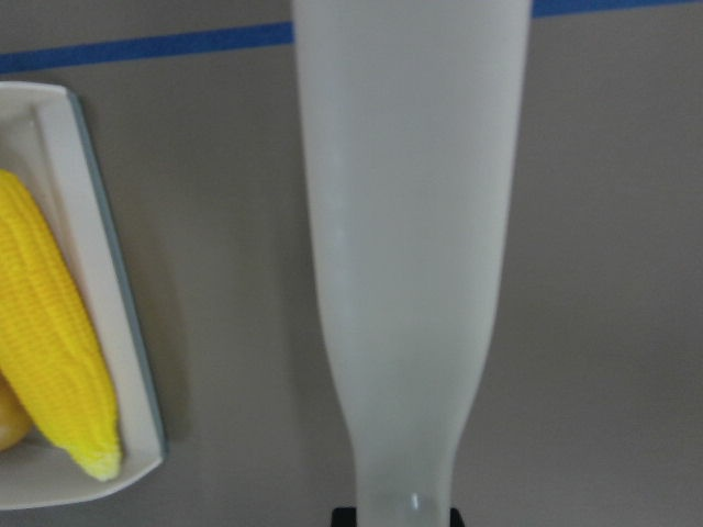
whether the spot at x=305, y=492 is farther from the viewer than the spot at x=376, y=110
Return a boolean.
True
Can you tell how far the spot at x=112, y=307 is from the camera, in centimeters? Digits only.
29.3
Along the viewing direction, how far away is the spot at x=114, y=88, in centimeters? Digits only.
26.7
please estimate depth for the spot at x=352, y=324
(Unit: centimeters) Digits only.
17.0
